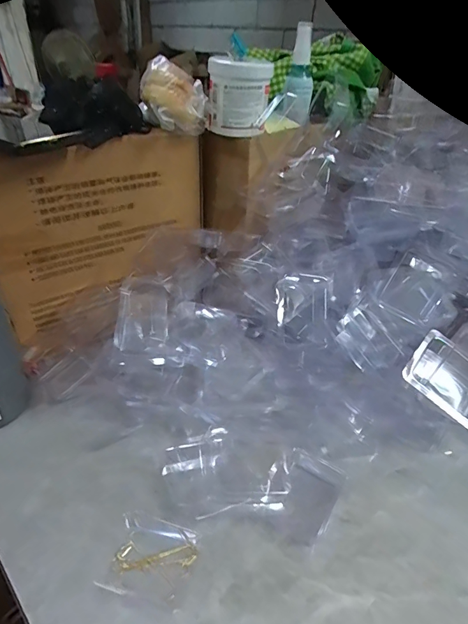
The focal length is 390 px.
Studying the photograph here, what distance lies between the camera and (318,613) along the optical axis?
31.1 centimetres

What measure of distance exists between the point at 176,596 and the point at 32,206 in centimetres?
40.6

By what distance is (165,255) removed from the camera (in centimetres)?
54.5

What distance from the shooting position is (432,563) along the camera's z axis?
34.6 cm

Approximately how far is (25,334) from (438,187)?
0.559m

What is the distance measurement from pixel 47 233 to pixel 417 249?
18.17 inches

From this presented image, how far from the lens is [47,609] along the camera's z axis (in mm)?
306

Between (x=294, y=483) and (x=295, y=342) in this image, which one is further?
(x=295, y=342)

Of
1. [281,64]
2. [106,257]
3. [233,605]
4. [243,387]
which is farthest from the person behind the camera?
[281,64]

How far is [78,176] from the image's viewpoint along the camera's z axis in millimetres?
459

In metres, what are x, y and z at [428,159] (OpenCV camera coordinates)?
(0.282, -0.221, 0.570)

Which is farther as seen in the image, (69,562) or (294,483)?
(294,483)

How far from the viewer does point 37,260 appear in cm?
47.3

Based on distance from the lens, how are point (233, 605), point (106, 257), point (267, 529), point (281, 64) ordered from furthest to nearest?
point (281, 64) > point (106, 257) > point (267, 529) > point (233, 605)

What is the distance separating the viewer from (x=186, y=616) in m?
0.305

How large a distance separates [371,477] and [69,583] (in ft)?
0.978

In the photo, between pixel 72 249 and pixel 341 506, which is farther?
pixel 72 249

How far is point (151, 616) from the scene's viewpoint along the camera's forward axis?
30.2cm

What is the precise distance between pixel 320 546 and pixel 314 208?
1.222 feet

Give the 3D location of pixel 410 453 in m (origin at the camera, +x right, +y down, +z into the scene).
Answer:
(0.199, 0.160, 0.444)

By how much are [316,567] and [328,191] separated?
0.412 metres

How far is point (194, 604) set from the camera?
31.1cm

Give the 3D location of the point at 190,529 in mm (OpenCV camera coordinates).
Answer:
(-40, 199, 359)
